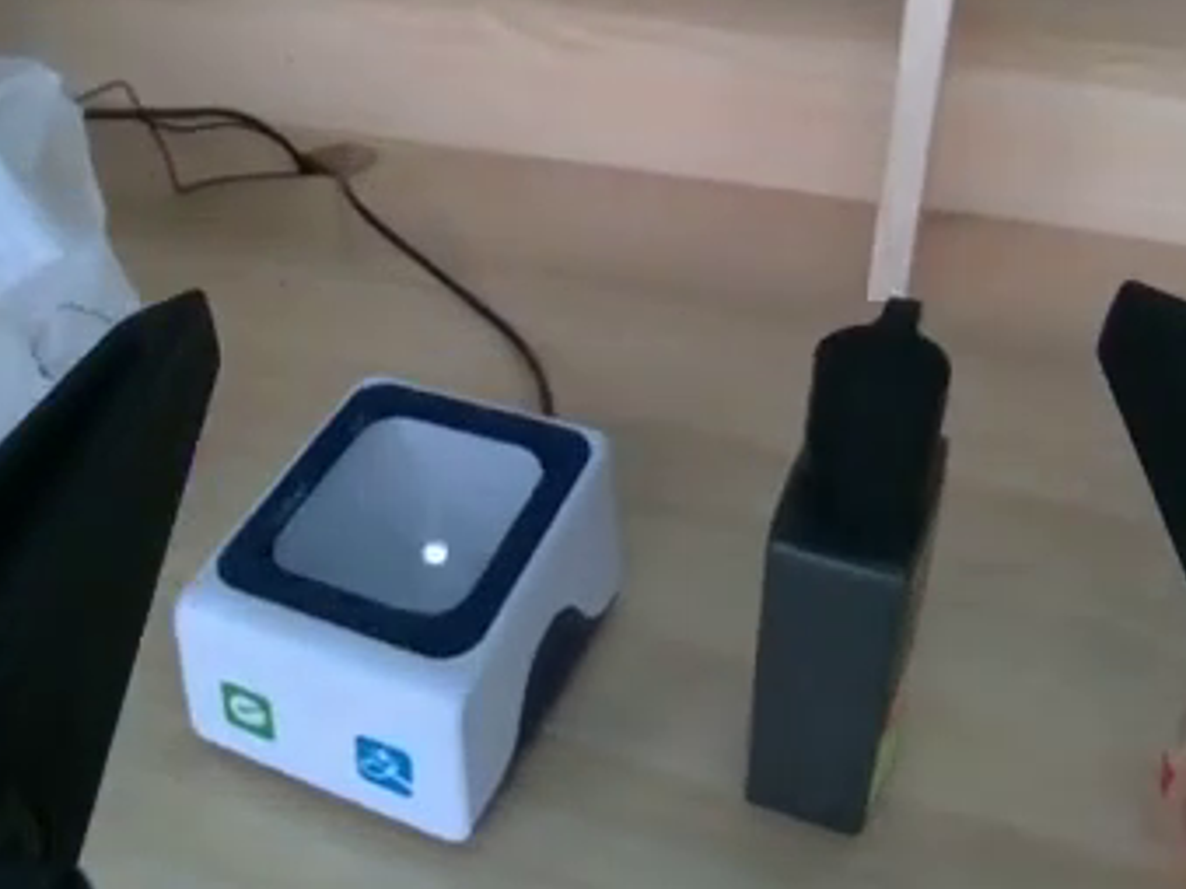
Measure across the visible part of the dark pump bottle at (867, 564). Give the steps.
True size ≈ 3.6 cm
Opposite edges: (766, 545), (924, 575)
Apparent size = √((924 − 766)² + (575 − 545)²) = 161 px
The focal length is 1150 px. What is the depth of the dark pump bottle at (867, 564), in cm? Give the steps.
Distance = focal length × true size / apparent size = 1150 × 3.6 / 161 = 25.7 cm
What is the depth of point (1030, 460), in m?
0.454
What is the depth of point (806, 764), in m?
0.303
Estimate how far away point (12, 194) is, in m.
0.461
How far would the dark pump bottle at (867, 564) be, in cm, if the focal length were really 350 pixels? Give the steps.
Distance = focal length × true size / apparent size = 350 × 3.6 / 161 = 7.8 cm
